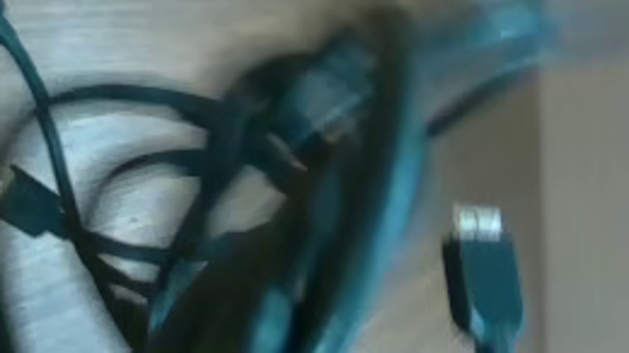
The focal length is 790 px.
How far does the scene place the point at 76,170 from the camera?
1.075 ft

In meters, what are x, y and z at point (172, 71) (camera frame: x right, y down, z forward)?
(-0.070, -0.052, 0.383)

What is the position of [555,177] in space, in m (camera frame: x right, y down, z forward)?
(0.256, 0.003, 0.933)

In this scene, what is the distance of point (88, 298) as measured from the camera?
33.4cm

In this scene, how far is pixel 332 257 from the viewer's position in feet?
0.265

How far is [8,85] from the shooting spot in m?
0.296

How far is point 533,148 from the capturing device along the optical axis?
90.6cm

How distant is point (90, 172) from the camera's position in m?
0.335

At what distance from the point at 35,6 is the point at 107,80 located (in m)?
0.050

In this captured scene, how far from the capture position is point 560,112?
91.9 centimetres

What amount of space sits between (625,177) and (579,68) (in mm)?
124

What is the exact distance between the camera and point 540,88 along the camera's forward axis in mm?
918

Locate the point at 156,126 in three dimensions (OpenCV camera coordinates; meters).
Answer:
(-0.077, -0.024, 0.372)

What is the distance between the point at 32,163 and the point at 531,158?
0.681m

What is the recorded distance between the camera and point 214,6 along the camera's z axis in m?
0.412
